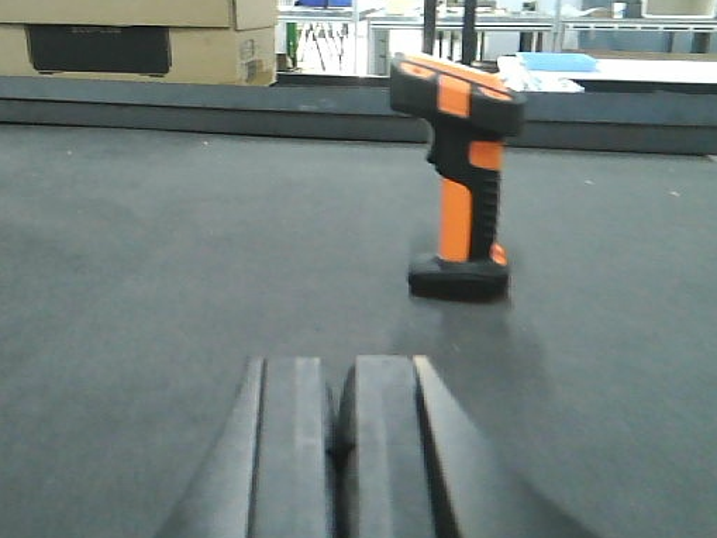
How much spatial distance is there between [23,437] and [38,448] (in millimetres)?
16

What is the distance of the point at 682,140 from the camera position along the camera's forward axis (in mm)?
1018

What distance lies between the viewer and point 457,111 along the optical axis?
0.50m

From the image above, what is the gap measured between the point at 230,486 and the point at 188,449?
1.017 feet

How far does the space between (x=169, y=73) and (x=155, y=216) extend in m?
0.50

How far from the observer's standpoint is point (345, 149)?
1.02m

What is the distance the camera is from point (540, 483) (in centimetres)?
36.4

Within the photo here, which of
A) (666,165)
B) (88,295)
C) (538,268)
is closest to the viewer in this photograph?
(88,295)

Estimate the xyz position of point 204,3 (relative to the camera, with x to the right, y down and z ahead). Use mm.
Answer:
(-246, -426, 1085)

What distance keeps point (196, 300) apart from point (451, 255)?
0.20m

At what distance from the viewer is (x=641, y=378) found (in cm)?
46.0

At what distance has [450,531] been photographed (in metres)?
0.08

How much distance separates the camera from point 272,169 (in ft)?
3.02

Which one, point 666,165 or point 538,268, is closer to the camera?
point 538,268

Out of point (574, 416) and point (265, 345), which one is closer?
point (574, 416)

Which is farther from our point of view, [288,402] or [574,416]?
[574,416]

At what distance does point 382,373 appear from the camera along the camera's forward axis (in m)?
0.11

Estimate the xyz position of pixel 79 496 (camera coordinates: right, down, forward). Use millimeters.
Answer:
(-136, 110, 345)

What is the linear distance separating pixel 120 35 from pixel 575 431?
1.00 metres

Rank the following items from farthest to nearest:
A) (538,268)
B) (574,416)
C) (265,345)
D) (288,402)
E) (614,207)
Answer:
(614,207) → (538,268) → (265,345) → (574,416) → (288,402)

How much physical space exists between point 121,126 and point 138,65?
0.11 meters

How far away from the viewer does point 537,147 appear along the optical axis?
3.462 feet

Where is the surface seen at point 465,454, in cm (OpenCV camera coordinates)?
(1.4, 2.4, 9.3)
